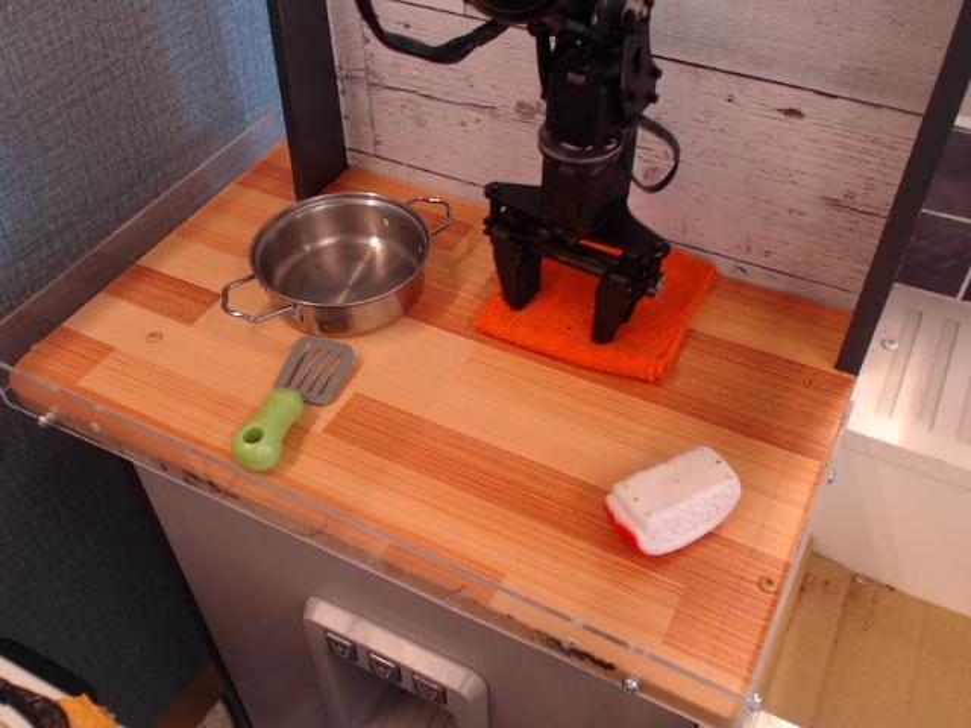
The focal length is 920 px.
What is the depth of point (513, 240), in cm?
47.9
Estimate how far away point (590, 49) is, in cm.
38.7
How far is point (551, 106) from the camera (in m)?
0.42
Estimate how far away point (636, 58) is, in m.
0.40
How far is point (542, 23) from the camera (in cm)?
36.0
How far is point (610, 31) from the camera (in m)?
0.37
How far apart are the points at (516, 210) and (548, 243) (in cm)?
2.4
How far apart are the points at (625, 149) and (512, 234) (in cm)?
7.3
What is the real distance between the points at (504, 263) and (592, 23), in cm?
15.5
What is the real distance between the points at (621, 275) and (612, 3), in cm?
13.3
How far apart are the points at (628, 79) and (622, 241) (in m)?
0.08
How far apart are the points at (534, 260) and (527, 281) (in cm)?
1.2
